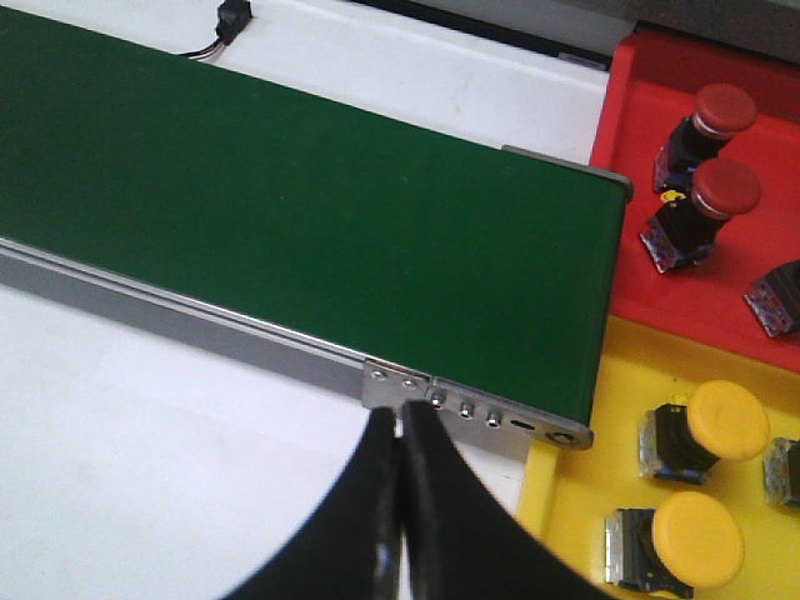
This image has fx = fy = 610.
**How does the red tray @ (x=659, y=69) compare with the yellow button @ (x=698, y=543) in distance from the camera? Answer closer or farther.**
Farther.

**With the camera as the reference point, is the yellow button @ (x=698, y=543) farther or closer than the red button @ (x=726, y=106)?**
Closer.

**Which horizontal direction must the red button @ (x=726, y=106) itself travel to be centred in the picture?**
Left.

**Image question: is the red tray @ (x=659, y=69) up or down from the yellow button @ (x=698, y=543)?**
Up.

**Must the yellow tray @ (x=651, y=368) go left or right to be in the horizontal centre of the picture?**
Left.

